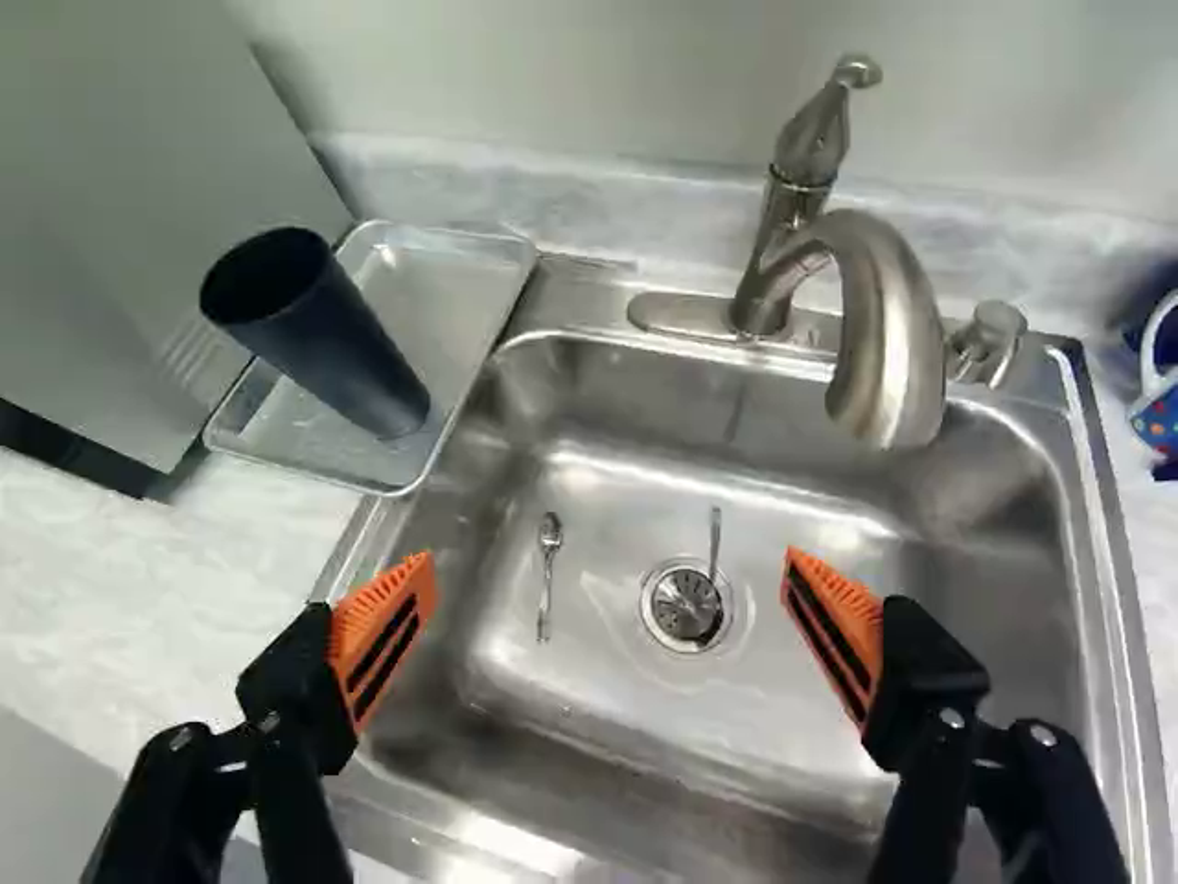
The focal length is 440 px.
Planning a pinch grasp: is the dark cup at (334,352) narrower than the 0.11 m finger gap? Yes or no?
Yes
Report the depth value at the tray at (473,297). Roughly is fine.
0.49 m
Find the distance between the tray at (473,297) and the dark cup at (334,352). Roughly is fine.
0.22 m
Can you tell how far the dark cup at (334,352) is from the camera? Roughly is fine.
0.30 m
